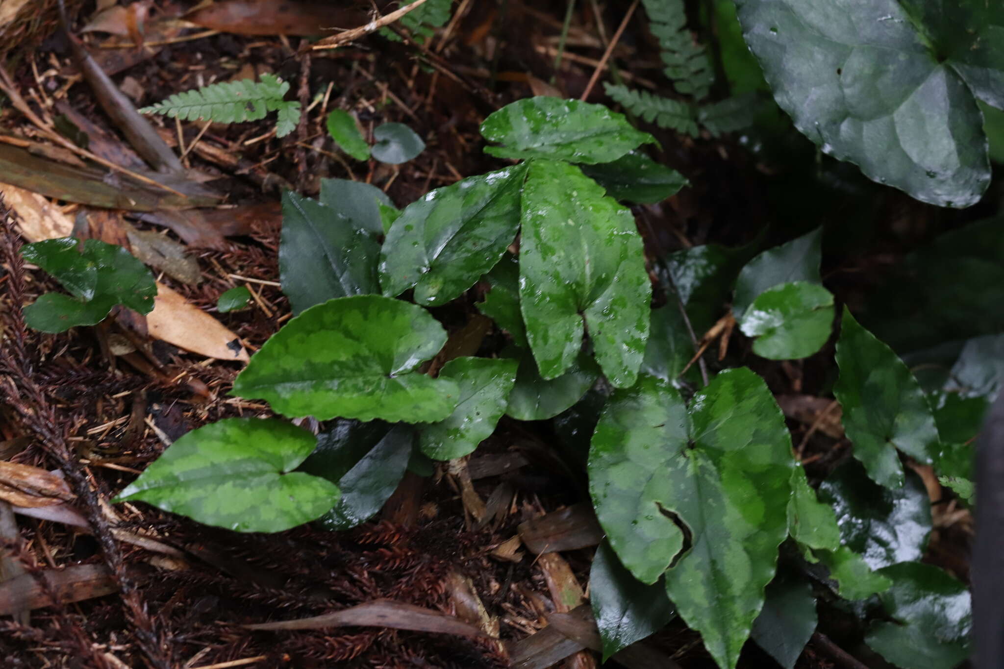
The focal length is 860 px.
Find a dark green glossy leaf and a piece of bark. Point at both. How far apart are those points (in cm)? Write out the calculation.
Dark green glossy leaf: pixel (581, 275), depth ≈ 39.1 cm
Piece of bark: pixel (381, 619), depth ≈ 36.3 cm
Difference in the image plane ≈ 17.1 cm
Depth difference = 39.1 − 36.3 = 2.8 cm
Straight-line distance = √(difference in the image plane² + depth difference²) = √(17.1² + 2.8²) = 17.3 cm
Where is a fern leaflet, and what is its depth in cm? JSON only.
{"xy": [234, 102], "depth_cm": 43.9}
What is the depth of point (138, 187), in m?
0.452
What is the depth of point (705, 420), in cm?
40.9
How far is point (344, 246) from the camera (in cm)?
40.5
